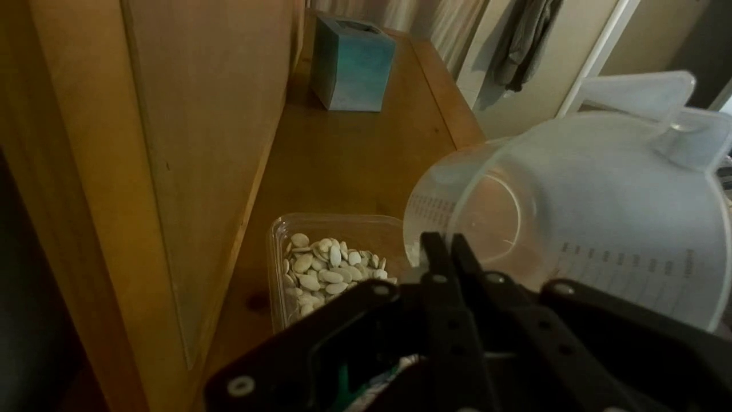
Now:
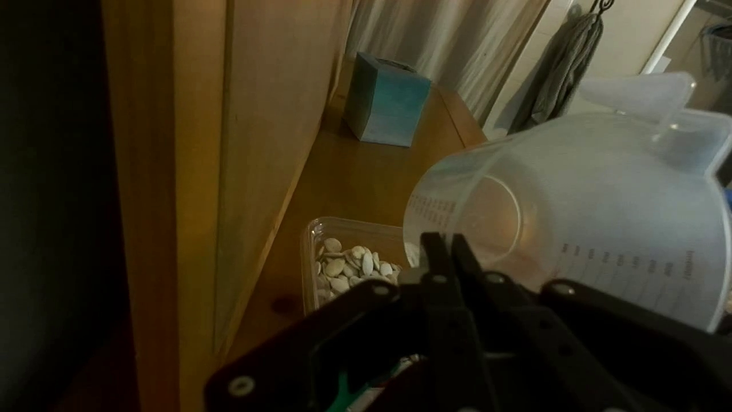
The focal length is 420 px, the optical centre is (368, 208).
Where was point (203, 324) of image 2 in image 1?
[168, 355]
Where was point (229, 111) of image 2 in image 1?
[155, 165]
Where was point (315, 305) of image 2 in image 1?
[282, 306]
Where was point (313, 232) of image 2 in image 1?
[278, 231]
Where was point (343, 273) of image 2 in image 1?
[312, 268]
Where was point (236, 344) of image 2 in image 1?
[213, 348]
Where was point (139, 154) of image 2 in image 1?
[58, 241]
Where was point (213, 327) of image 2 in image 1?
[181, 350]
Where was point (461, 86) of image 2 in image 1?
[435, 29]
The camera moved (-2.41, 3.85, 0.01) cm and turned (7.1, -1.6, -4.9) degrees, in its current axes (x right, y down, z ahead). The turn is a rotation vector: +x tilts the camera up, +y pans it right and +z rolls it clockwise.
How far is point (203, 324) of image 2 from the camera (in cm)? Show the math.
Match in image 1: (168, 355)
Lens distortion: small
Corrected for the turn = (168, 355) rotated by (-7.1, 1.6, 4.9) degrees = (158, 396)
Parallax in y = 396 - 324 = 72 px
Pixels from centre = 396 - 208 = 188 px
Depth = (focal length * move down - pixels from centre * move ahead) / parallax = (420 * 3.85 - 188 * 0.01) / 72 = (1617 - 1.88) / 72 = 1615.12 / 72 = 22.4 cm
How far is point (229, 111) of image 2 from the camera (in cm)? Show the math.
Match in image 1: (155, 165)
Lens distortion: small
Corrected for the turn = (155, 165) rotated by (-7.1, 1.6, 4.9) degrees = (173, 200)
Parallax in y = 200 - 111 = 89 px
Pixels from centre = 200 - 208 = -8 px
Depth = (focal length * move down - pixels from centre * move ahead) / parallax = (420 * 3.85 - (-8) * 0.01) / 89 = (1617 - (-0.08)) / 89 = 1617.08 / 89 = 18.2 cm
